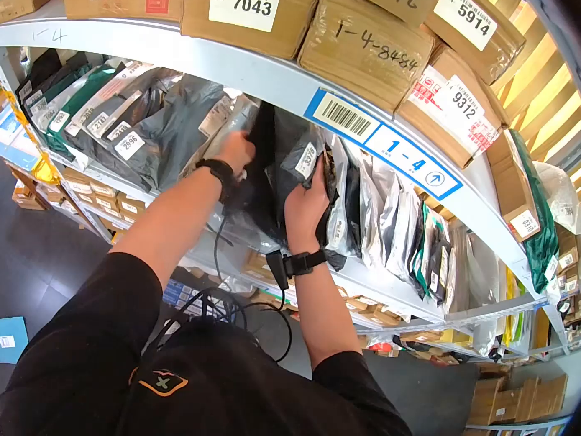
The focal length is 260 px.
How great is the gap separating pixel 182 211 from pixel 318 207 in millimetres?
224

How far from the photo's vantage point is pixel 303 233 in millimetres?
432

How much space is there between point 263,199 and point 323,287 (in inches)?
9.31

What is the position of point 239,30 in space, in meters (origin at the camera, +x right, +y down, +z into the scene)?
(-0.034, -0.170, 0.184)

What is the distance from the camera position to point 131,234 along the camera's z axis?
10.35 inches

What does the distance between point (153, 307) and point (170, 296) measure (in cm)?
113.2

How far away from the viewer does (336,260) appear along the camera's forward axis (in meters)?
0.59

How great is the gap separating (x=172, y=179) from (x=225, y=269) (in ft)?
1.60

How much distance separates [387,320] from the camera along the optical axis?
0.93m

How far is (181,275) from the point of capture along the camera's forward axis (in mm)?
1286

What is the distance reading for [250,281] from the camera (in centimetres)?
88.9

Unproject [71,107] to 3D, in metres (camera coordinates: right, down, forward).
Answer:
(-0.533, -0.296, 0.428)

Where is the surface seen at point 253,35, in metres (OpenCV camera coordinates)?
(-0.023, -0.166, 0.190)

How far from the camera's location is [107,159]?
0.45 m

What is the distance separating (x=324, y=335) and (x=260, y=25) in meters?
0.41

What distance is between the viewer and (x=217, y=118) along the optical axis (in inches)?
21.29

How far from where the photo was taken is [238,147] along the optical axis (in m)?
0.45

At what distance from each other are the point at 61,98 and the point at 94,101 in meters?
0.17
